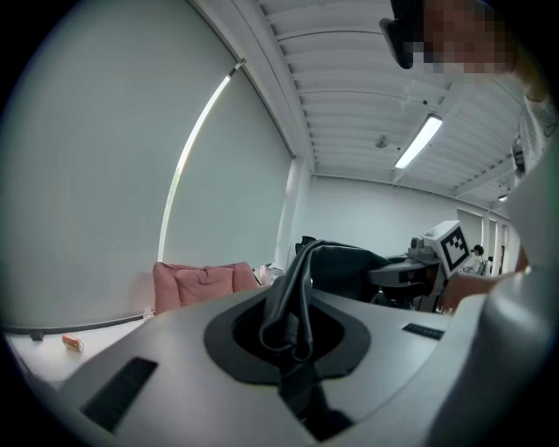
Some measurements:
**If I'm looking through this camera, how far away is the point at <186, 176>? Tell me briefly.**
Roughly 0.69 m from the viewpoint.

**Do you have the seat in sight? (yes/no)**
yes

